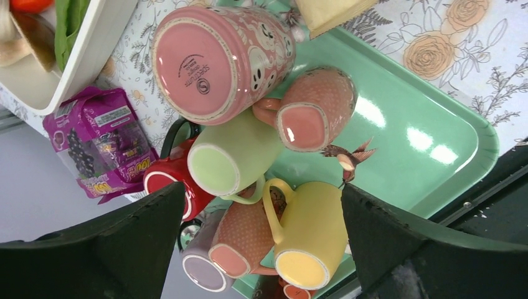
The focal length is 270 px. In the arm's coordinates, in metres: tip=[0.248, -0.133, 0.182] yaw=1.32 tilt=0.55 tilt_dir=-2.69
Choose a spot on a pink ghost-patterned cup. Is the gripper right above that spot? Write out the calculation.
Pink ghost-patterned cup: pixel (224, 47)
Spot straight below the gripper: (298, 135)
Offset right in the image: about -0.046 m
Offset up in the image: about 0.067 m
Image right, in the arm's axes = (cos(yaw), sin(yaw)) = (cos(1.32), sin(1.32)) = (0.248, 0.969)
Image up, in the arm's axes = (-sin(yaw), cos(yaw)) = (-0.969, 0.248)
Move = offset right * image right + offset up * image up = -0.046 * (0.248, 0.969) + 0.067 * (-0.969, 0.248) = (-0.076, -0.028) m
New position = tip + move = (0.248, -0.133) + (-0.076, -0.028) = (0.172, -0.161) m
Distance to move = sqrt((-0.076)^2 + (-0.028)^2) = 0.081 m
Lined up (within 0.02 m)? 0.081 >= 0.02, so no
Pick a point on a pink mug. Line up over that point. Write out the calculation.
Pink mug: pixel (309, 116)
Spot straight below the gripper: (298, 135)
Offset right in the image: about 0.007 m
Offset up in the image: about 0.016 m
Image right, in the arm's axes = (cos(yaw), sin(yaw)) = (cos(1.32), sin(1.32)) = (0.248, 0.969)
Image up, in the arm's axes = (-sin(yaw), cos(yaw)) = (-0.969, 0.248)
Move = offset right * image right + offset up * image up = 0.007 * (0.248, 0.969) + 0.016 * (-0.969, 0.248) = (-0.014, 0.011) m
New position = tip + move = (0.248, -0.133) + (-0.014, 0.011) = (0.234, -0.122) m
Distance to move = sqrt((-0.014)^2 + 0.011^2) = 0.018 m
Lined up before the move (within 0.02 m)? 0.018 < 0.02, so yes
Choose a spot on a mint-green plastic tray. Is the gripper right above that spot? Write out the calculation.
Mint-green plastic tray: pixel (435, 141)
Spot straight below the gripper: (298, 135)
Offset right in the image: about 0.116 m
Offset up in the image: about -0.024 m
Image right, in the arm's axes = (cos(yaw), sin(yaw)) = (cos(1.32), sin(1.32)) = (0.248, 0.969)
Image up, in the arm's axes = (-sin(yaw), cos(yaw)) = (-0.969, 0.248)
Move = offset right * image right + offset up * image up = 0.116 * (0.248, 0.969) + (-0.024) * (-0.969, 0.248) = (0.052, 0.106) m
New position = tip + move = (0.248, -0.133) + (0.052, 0.106) = (0.300, -0.027) m
Distance to move = sqrt(0.052^2 + 0.106^2) = 0.118 m
Lined up (within 0.02 m)? 0.118 >= 0.02, so no
